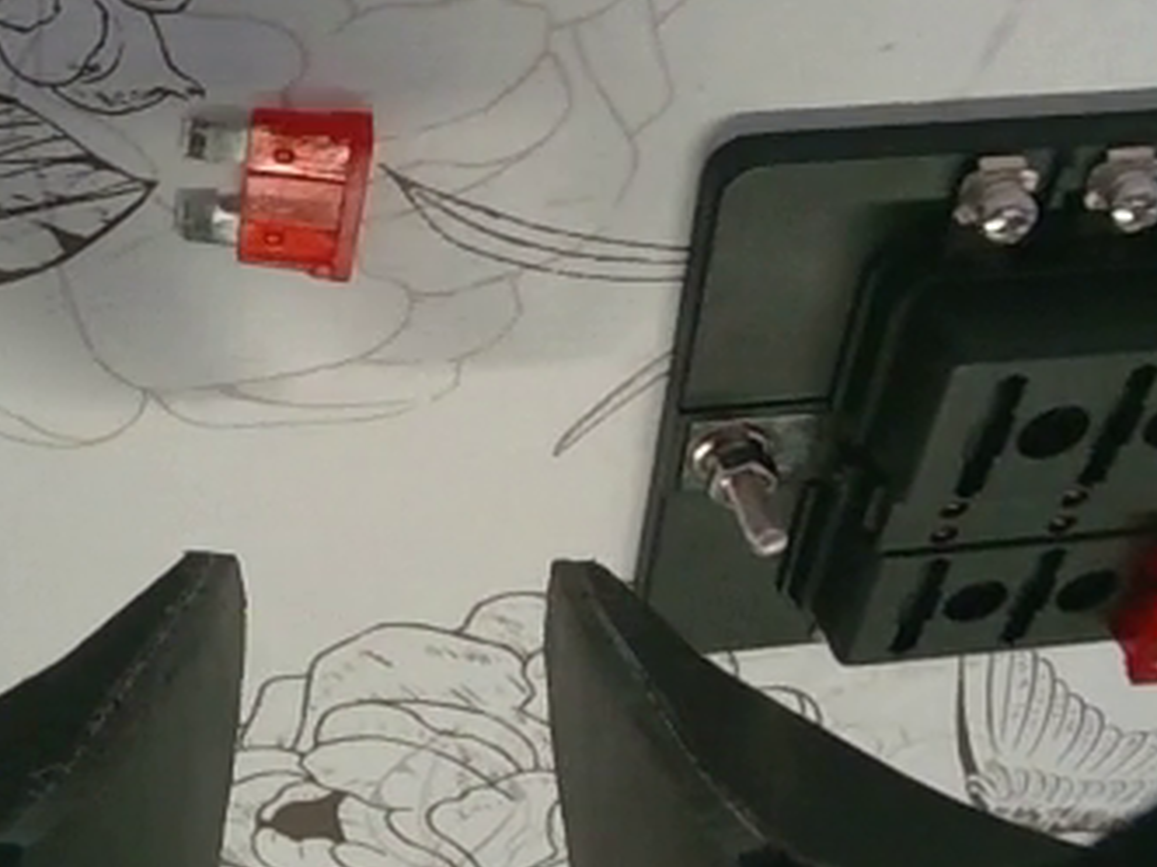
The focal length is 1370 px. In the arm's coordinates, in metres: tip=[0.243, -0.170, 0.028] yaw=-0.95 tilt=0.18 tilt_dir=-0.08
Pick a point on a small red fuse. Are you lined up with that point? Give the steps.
Small red fuse: pixel (1155, 621)
Going straight down, the gripper lands at: (326, 428)
Offset right in the image ≈ 0.102 m
Offset up in the image ≈ -0.020 m
Image right, in the arm's axes = (cos(yaw), sin(yaw)) = (cos(-0.95), sin(-0.95)) = (0.582, -0.813)
Image up, in the arm's axes = (-sin(yaw), cos(yaw)) = (0.813, 0.582)
Move = offset right × image right + offset up × image up = 0.102 × (0.582, -0.813) + (-0.020) × (0.813, 0.582) = (0.043, -0.095) m
New position = tip + move = (0.243, -0.170) + (0.043, -0.095) = (0.286, -0.265) m
Distance to move = √(0.043² + (-0.095)²) = 0.104 m
Lined up (within 0.02 m)? 0.104 ≥ 0.02, so no
